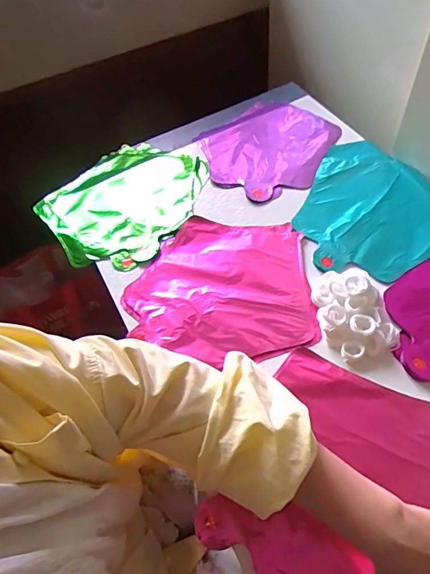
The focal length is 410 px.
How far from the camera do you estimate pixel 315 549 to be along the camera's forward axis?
378 mm

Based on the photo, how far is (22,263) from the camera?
3.816 feet

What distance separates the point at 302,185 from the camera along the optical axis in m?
0.641

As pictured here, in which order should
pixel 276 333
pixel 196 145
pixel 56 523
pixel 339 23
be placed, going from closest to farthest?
pixel 56 523, pixel 276 333, pixel 196 145, pixel 339 23

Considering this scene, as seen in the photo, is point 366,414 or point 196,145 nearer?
point 366,414

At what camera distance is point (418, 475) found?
1.314ft

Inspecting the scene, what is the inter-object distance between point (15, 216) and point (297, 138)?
95.5cm

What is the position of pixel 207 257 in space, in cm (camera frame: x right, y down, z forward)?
(-1.1, -4.2, 57.6)

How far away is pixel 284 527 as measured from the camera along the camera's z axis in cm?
38.9

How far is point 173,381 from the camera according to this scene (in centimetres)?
32.6

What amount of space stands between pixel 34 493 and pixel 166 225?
16.86 inches

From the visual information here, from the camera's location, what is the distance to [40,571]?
0.751 ft

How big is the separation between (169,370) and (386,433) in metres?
0.249

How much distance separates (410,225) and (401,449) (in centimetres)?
31.1

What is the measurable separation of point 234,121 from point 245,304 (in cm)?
42.0

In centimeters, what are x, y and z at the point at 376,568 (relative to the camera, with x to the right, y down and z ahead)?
(12.8, 22.2, 32.3)

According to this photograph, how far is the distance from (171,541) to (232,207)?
472 mm

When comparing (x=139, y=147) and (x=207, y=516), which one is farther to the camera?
(x=139, y=147)

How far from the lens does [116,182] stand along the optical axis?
0.694m

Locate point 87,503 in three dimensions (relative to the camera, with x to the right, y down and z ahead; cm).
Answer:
(-8.8, 14.8, 27.9)

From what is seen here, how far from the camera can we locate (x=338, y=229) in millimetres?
580

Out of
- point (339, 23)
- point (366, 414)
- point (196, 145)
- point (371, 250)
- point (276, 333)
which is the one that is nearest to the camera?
point (366, 414)

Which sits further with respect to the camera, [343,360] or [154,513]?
[154,513]
